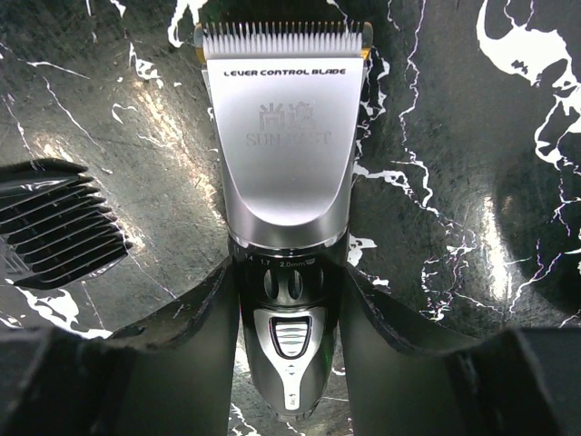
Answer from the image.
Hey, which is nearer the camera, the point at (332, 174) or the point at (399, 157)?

point at (332, 174)

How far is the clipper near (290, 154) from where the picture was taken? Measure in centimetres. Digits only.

9.8

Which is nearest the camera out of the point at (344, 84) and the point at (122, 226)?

point at (344, 84)

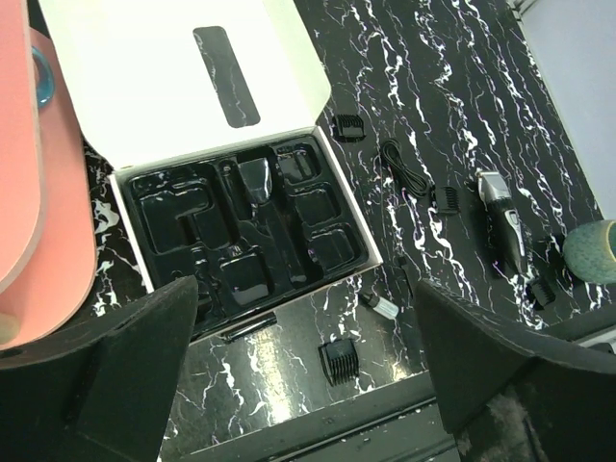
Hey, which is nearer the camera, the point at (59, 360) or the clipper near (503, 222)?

point at (59, 360)

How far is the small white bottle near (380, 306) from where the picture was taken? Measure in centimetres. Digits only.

51.6

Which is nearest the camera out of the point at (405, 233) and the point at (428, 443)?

point at (428, 443)

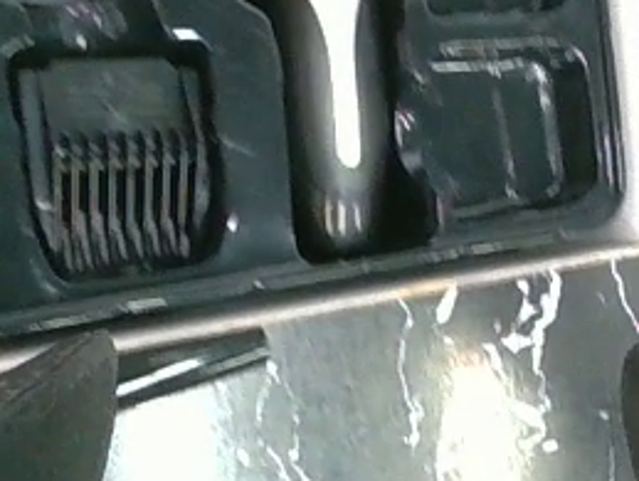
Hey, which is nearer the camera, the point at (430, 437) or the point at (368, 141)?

point at (368, 141)

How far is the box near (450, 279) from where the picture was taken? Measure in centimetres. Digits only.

28.0

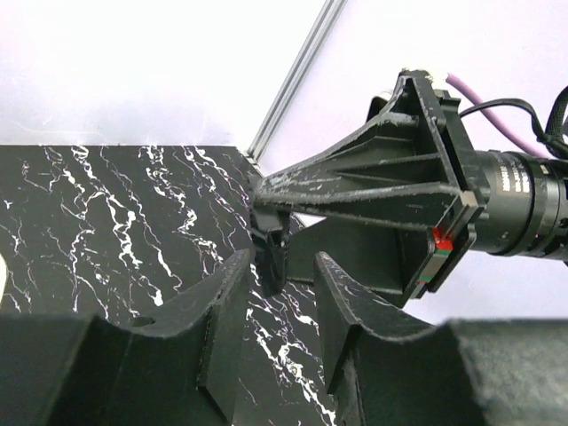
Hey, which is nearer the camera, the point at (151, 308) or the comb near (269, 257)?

comb near (269, 257)

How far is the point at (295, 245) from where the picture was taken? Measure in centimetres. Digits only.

19.5

